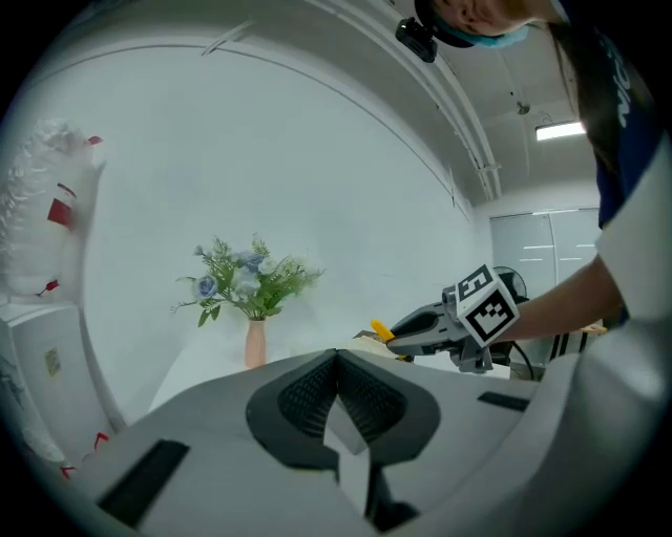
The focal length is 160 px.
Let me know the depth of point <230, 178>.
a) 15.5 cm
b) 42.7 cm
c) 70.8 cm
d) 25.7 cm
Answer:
b
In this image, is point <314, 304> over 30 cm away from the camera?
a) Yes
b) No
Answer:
a
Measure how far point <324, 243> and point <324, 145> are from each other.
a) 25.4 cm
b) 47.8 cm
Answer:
b
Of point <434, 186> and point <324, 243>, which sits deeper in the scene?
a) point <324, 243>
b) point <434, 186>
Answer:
b
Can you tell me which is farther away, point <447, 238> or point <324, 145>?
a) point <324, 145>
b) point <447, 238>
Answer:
b
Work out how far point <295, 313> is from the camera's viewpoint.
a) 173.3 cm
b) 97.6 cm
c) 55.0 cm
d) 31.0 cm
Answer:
c
